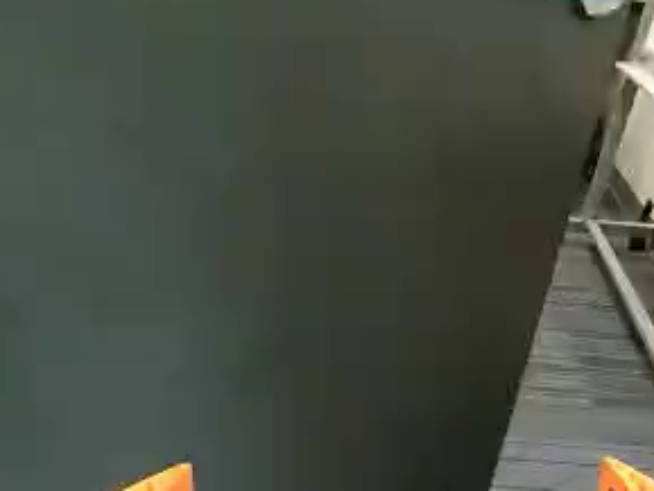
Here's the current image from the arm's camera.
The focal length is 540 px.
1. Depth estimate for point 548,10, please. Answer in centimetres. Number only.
56.4
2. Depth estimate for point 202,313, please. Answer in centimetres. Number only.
48.6
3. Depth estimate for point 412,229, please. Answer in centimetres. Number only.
58.8
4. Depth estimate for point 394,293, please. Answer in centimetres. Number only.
61.3
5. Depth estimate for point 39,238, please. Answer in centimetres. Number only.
39.2
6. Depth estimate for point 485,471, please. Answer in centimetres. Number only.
98.4
